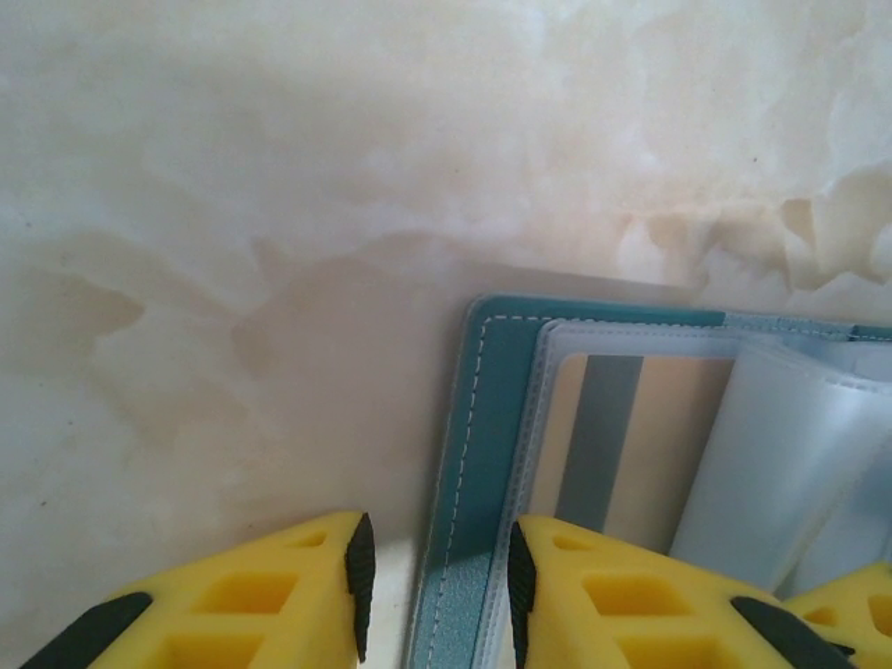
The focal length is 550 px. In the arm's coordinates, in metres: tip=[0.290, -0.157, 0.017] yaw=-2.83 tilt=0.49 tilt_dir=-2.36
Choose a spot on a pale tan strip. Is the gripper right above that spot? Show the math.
Pale tan strip: at (679, 393)
Going straight down, the gripper lands at: (441, 539)
Offset right in the image ≈ 0.049 m
Offset up in the image ≈ 0.021 m
Image right, in the arm's axes = (cos(yaw), sin(yaw)) = (cos(-2.83), sin(-2.83)) = (-0.952, -0.307)
Image up, in the arm's axes = (-sin(yaw), cos(yaw)) = (0.307, -0.952)
Move = offset right × image right + offset up × image up = 0.049 × (-0.952, -0.307) + 0.021 × (0.307, -0.952) = (-0.040, -0.035) m
New position = tip + move = (0.290, -0.157) + (-0.040, -0.035) = (0.250, -0.192) m
Length of the move = √((-0.040)² + (-0.035)²) = 0.053 m
Lined up (within 0.02 m)? 0.053 ≥ 0.02, so no
